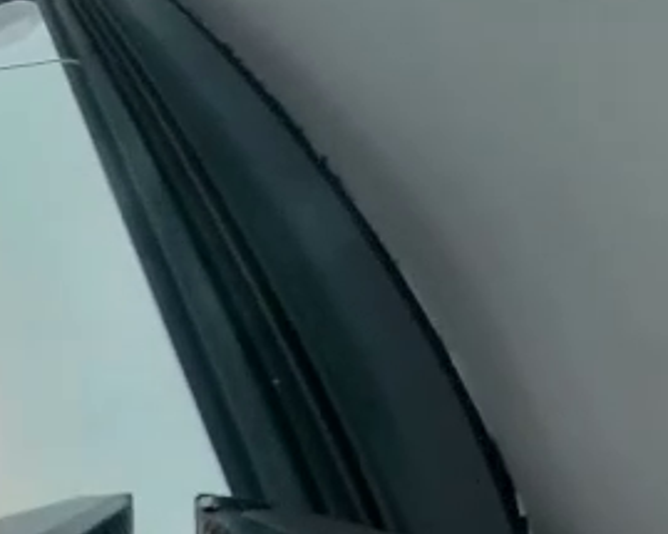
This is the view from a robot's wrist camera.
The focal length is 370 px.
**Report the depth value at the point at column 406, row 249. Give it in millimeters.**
286 mm

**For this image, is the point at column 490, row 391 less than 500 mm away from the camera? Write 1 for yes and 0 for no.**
1

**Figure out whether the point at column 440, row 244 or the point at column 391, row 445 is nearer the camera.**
the point at column 391, row 445

